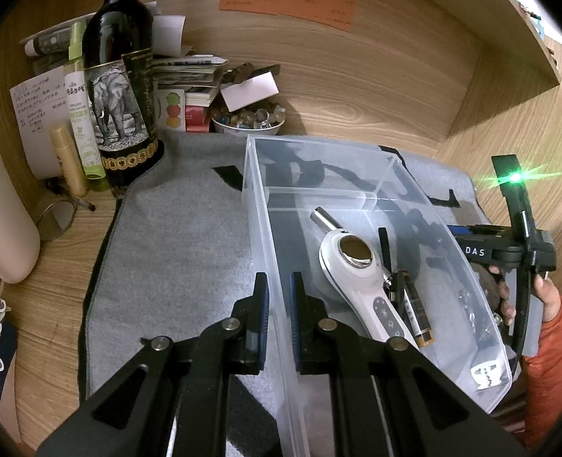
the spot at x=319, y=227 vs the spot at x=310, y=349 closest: spot at x=310, y=349
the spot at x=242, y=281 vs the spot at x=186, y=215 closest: spot at x=242, y=281
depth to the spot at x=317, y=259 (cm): 20.7
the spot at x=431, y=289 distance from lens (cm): 20.3
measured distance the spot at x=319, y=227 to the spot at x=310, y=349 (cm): 17.1
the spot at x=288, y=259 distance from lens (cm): 20.2
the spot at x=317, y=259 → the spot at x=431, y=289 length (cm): 13.4
